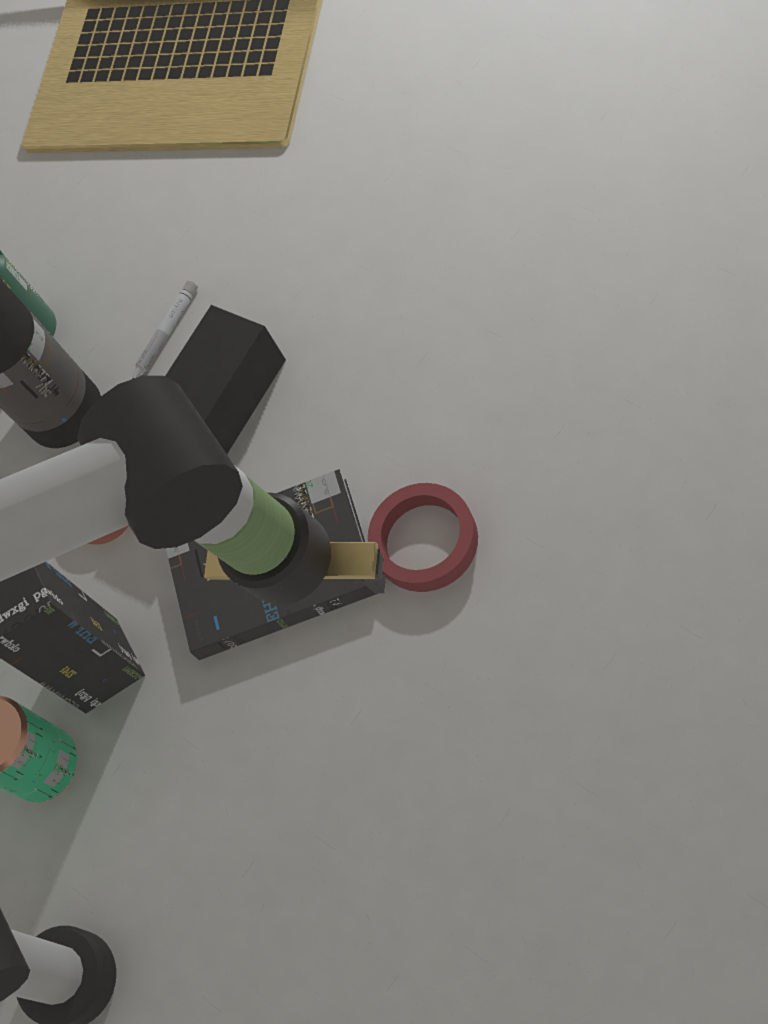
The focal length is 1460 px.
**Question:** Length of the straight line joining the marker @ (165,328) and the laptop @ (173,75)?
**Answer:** They're about 1 foot apart.

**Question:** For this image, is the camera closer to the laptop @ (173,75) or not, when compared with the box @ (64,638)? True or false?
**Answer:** false

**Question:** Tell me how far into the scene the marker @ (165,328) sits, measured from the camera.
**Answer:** 5 feet or so.

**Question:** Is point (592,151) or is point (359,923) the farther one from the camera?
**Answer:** Probably point (592,151).

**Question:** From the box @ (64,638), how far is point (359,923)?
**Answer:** Close to 1 foot.

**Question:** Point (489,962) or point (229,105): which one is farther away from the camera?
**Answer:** It's point (229,105).

